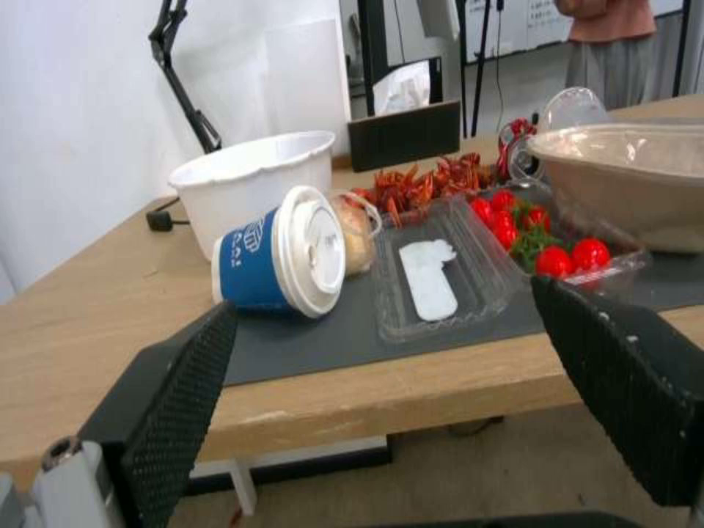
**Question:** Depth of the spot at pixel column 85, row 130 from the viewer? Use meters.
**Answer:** 0.775

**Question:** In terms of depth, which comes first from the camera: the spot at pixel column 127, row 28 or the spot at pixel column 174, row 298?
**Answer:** spot at pixel column 174, row 298

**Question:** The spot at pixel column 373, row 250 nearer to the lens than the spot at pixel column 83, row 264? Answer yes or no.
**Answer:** yes

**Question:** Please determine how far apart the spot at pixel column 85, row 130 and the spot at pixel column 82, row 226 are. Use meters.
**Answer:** 0.176

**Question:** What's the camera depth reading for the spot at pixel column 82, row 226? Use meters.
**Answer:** 0.841

